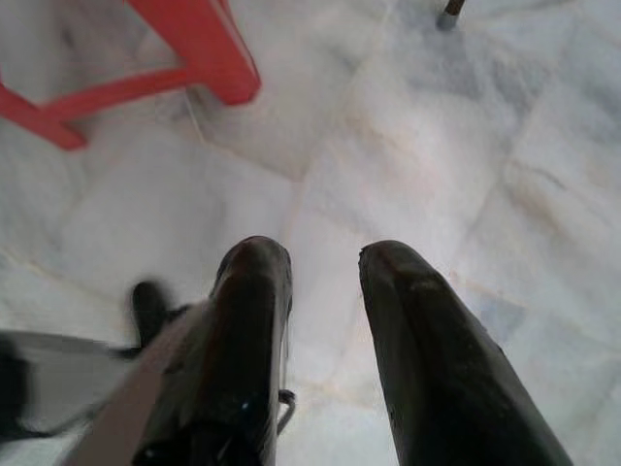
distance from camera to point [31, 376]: 29.1 cm.
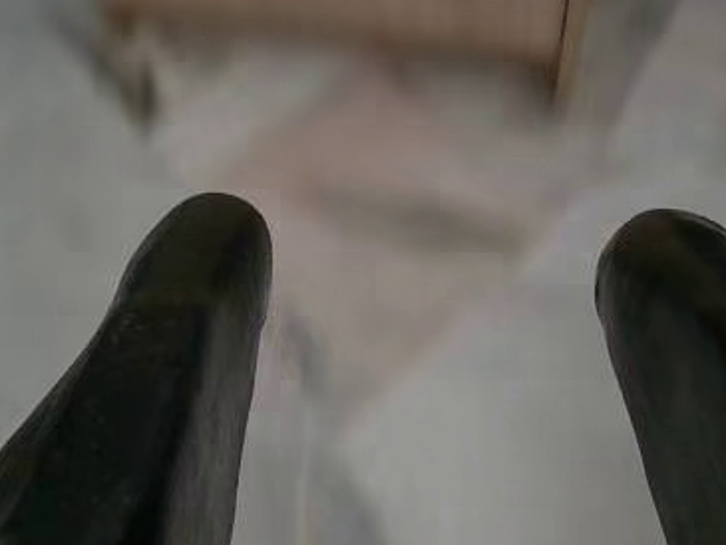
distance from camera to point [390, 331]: 82.3 cm.
